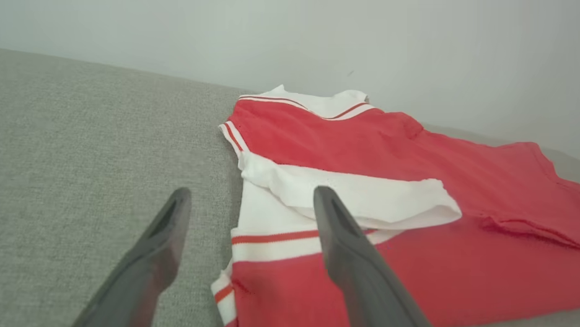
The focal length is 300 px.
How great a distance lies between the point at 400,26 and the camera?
53.9cm

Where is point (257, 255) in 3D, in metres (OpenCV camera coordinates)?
(-0.018, 0.052, 0.167)

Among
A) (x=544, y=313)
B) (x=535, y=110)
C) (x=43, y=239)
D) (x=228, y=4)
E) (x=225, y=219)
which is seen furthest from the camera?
(x=535, y=110)

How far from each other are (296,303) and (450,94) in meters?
0.61

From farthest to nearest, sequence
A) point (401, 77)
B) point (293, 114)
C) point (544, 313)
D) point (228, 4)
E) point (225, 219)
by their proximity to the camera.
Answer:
1. point (401, 77)
2. point (228, 4)
3. point (293, 114)
4. point (544, 313)
5. point (225, 219)

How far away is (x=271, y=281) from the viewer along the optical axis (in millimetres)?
156

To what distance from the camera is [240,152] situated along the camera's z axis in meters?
0.23

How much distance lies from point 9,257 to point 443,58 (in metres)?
0.66

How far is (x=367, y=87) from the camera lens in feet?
1.94

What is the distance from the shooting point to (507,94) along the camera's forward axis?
0.67m

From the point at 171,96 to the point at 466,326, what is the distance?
1.002ft

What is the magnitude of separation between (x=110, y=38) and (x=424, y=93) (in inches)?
22.24

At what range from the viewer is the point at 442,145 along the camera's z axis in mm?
392

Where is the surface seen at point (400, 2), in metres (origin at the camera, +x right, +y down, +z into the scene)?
(0.172, -0.253, 0.515)

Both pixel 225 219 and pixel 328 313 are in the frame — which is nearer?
pixel 328 313

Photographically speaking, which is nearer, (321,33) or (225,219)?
(225,219)

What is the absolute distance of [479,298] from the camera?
0.21 meters

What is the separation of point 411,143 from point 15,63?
425 mm

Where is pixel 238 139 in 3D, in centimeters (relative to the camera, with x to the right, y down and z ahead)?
(-4.2, -2.0, 24.5)

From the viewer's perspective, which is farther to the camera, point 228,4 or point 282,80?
point 282,80

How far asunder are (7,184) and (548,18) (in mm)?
801

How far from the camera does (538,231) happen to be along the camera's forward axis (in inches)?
10.72

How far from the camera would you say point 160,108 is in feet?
0.88
